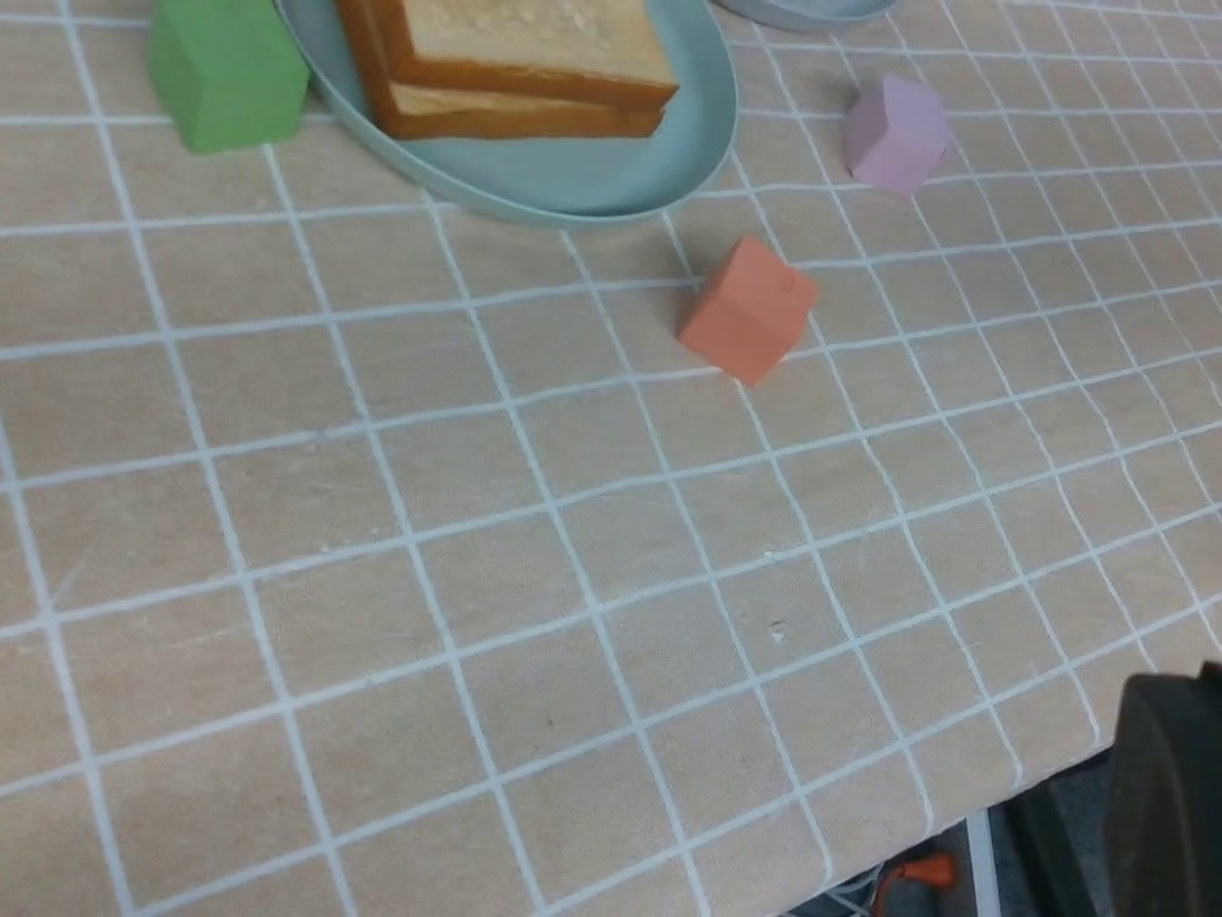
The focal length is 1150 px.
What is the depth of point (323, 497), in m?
0.34
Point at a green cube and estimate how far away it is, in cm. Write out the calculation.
Position in the image: (228, 68)
Opposite edges: (150, 76), (307, 76)
Apparent span = 307 - 150 = 157 px
Physical span ~ 5.0 cm
Depth = focal length * physical span / apparent span = 1150 * 5.0 / 157 = 36.6 cm
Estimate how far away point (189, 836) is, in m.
0.29
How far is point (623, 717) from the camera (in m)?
0.36
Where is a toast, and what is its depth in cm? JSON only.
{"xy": [556, 49], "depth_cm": 41.4}
